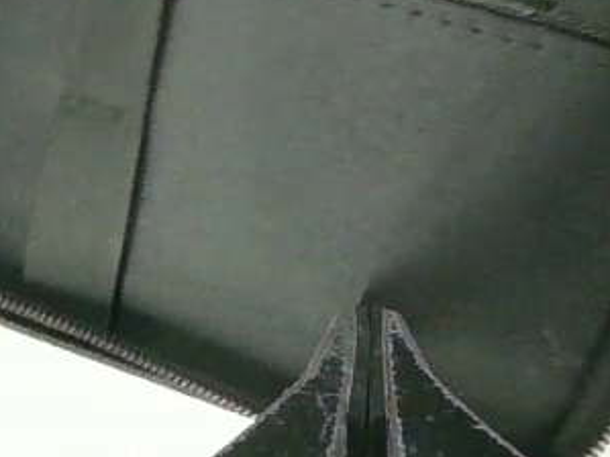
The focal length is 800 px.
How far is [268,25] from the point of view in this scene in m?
0.146

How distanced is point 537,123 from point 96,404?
125 mm

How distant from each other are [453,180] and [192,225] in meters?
0.054

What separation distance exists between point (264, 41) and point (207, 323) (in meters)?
0.059

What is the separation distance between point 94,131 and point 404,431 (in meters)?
0.101

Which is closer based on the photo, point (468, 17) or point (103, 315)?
point (468, 17)

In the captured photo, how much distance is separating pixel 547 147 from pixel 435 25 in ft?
0.096

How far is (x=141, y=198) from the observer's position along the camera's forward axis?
6.50 inches

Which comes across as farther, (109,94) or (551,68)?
(109,94)

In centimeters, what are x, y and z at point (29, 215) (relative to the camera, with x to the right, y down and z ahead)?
(-5.8, -0.3, 17.5)

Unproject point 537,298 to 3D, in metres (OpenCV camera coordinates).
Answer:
(0.043, 0.013, 0.146)

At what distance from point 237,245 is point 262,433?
0.240 ft

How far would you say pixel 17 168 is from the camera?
0.565 feet

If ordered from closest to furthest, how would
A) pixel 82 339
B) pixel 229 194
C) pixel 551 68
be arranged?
pixel 551 68
pixel 229 194
pixel 82 339

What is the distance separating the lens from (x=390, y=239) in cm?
15.1

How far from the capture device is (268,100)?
5.92 inches

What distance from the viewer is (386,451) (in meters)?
0.084

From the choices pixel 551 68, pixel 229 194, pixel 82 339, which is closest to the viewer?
pixel 551 68

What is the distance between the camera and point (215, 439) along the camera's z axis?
0.190 meters

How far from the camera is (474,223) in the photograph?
0.477 ft

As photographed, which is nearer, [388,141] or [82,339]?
[388,141]

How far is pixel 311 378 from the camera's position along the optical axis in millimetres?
110

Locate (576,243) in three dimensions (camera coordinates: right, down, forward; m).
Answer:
(0.049, 0.003, 0.141)
